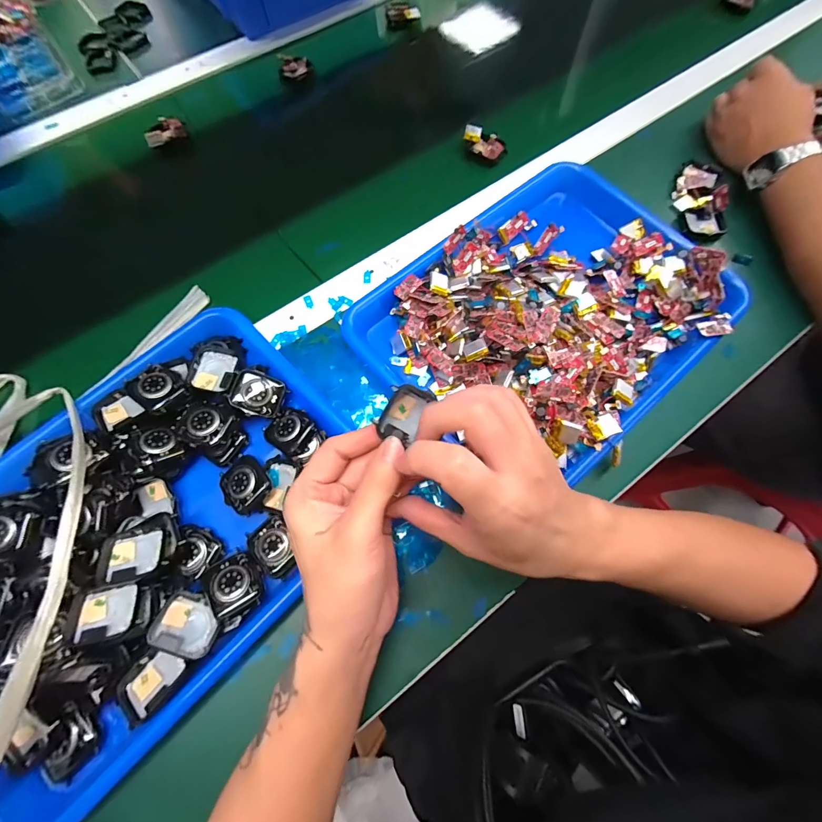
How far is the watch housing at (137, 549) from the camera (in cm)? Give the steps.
Endpoints: (95, 574), (178, 534)
Physical span ≈ 6.9 cm
Span in pixels = √((178 − 95)² + (574 − 534)²) = 92 px
Focal length ≈ 360 px
Distance from the camera = focal length × physical span ÷ span in pixels = 360 × 6.9 ÷ 92 = 27.0 cm
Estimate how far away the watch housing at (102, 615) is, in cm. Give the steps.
Endpoints: (68, 616), (134, 616)
Physical span ≈ 4.6 cm
Span in pixels = 134 − 68 = 66 px
Distance from the camera = focal length × physical span ÷ span in pixels = 360 × 4.6 ÷ 66 = 25.1 cm
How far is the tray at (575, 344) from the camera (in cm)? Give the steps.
Endpoints: (586, 166), (395, 386)
Physical span ≈ 27.5 cm
Span in pixels = √((586 − 395)² + (386 − 166)²) = 291 px
Distance from the camera = focal length × physical span ÷ span in pixels = 360 × 27.5 ÷ 291 = 34.0 cm
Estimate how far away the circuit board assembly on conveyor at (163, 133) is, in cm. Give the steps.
Endpoints: (144, 138), (183, 123)
Physical span ≈ 5.3 cm
Span in pixels = √((183 − 144)² + (138 − 123)²) = 42 px
Distance from the camera = focal length × physical span ÷ span in pixels = 360 × 5.3 ÷ 42 = 45.4 cm
